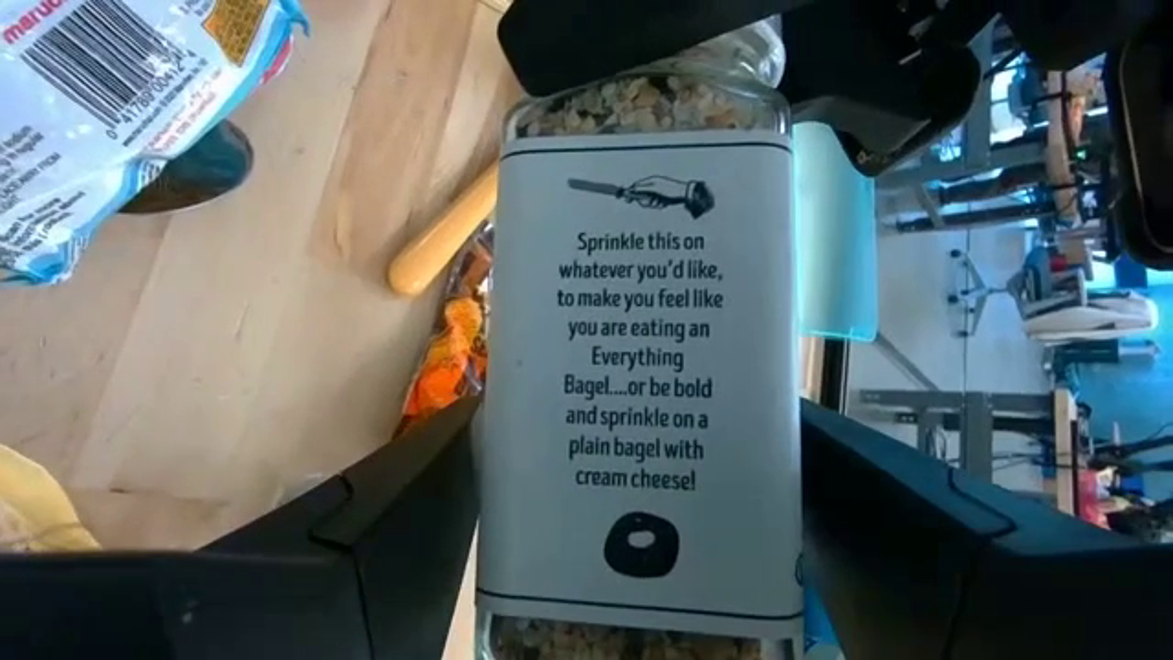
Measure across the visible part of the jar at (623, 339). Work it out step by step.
Real size ≈ 4.1 cm
Endpoints: (490, 339), (796, 339)
Size in pixels = 796 − 490 = 306 px
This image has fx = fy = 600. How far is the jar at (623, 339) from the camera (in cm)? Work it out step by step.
Distance = focal length × real size ÷ size in pixels = 600 × 4.1 ÷ 306 = 8.0 cm
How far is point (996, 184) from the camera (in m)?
3.120
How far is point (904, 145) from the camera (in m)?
0.157
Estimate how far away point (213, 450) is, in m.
0.203
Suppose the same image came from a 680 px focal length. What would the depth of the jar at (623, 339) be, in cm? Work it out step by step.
Distance = focal length × real size ÷ size in pixels = 680 × 4.1 ÷ 306 = 9.1 cm
